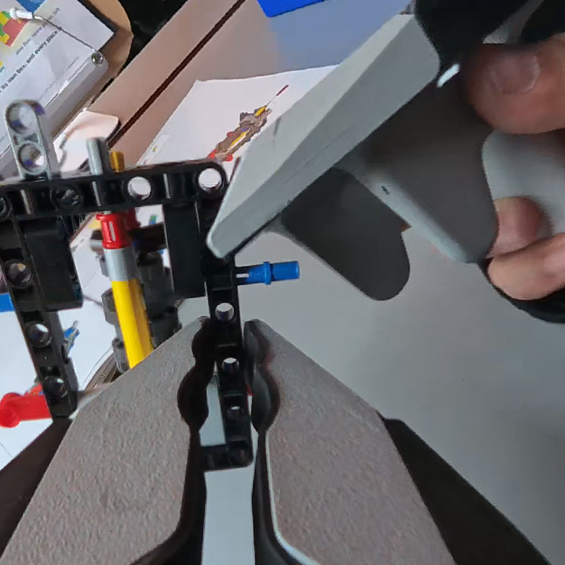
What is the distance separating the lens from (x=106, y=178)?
11.8 cm

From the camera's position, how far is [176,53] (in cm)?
68.0

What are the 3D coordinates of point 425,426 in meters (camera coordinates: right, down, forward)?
(0.059, 0.062, 0.207)

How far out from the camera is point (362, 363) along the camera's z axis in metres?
0.24

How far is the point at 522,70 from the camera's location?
14.6 cm

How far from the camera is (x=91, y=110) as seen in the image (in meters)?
0.72

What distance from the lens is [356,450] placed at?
8.6cm

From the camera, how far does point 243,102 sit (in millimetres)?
481

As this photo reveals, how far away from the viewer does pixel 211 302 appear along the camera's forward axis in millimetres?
126

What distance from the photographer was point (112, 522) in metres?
0.07
